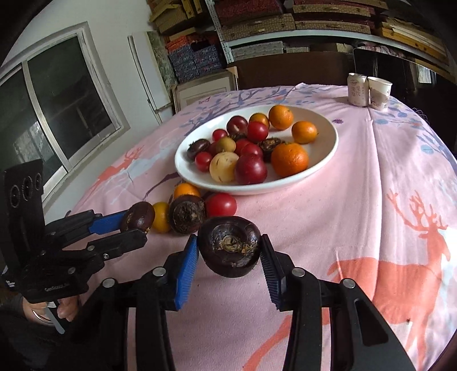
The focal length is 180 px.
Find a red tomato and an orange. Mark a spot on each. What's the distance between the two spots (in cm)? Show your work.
Red tomato: pixel (219, 204), depth ≈ 18.1 cm
Orange: pixel (289, 157), depth ≈ 18.2 cm
Offset across the image ≈ 9.1 cm
Depth offset = 18.2 − 18.1 = 0.1 cm
Total distance = √(offset across the image² + depth offset²) = √(9.1² + 0.1²) = 9.1 cm
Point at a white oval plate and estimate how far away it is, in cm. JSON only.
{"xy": [327, 131], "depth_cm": 22.5}
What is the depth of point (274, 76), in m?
1.018
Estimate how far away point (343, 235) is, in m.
0.137
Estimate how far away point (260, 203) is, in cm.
20.0
